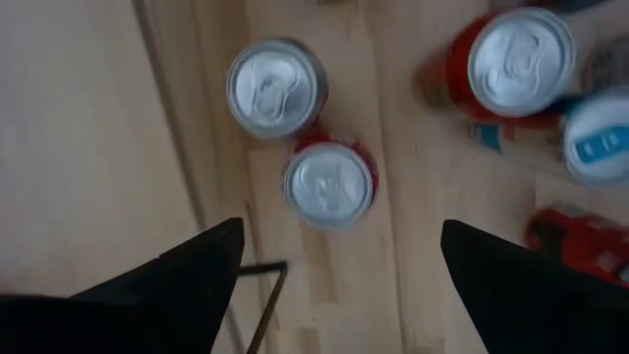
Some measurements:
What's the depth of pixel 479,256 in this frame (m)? 0.086
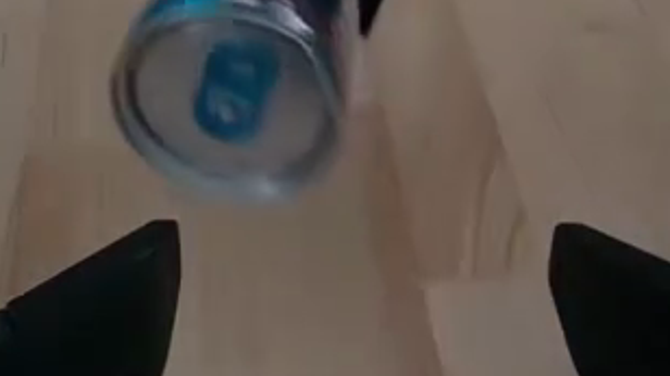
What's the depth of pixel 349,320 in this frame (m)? 0.241
